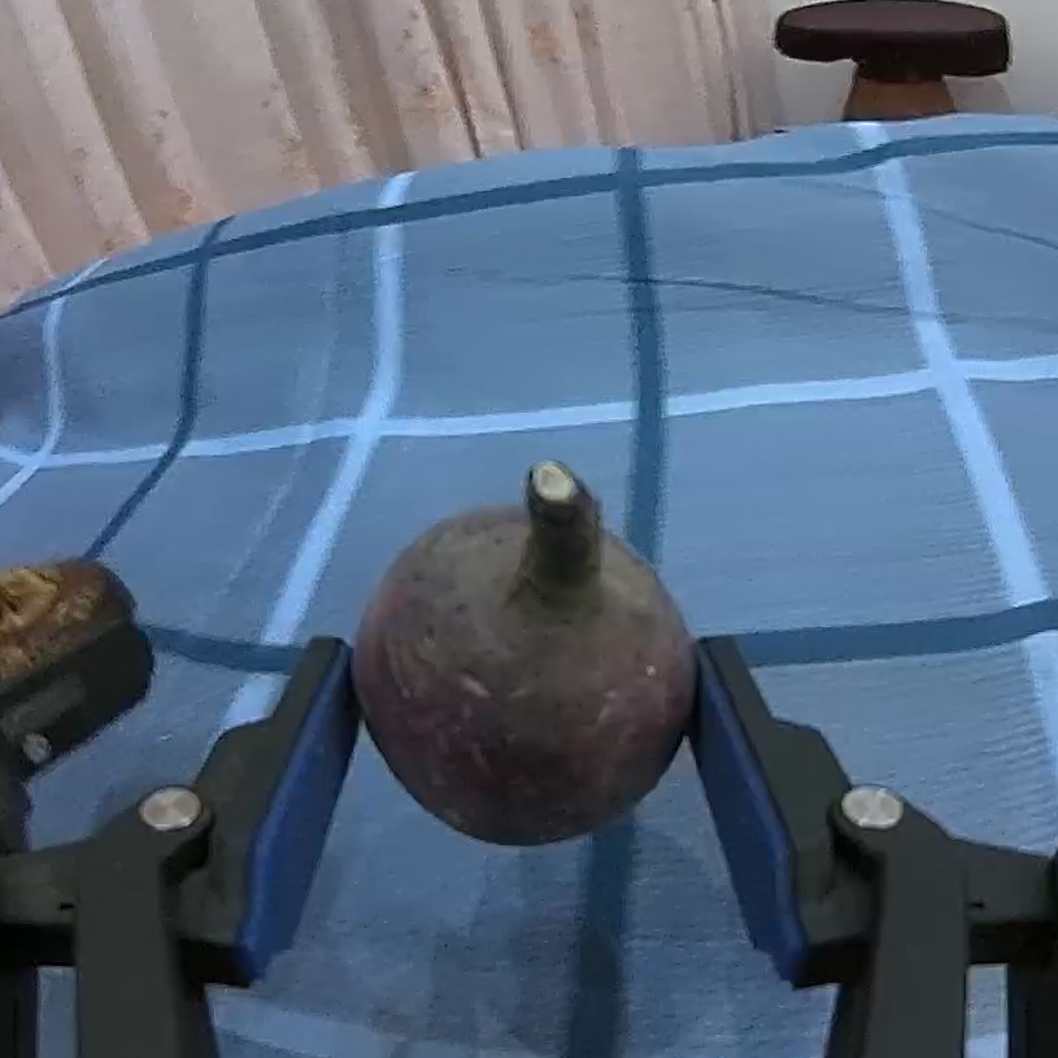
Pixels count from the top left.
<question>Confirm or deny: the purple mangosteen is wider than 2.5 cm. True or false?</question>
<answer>True</answer>
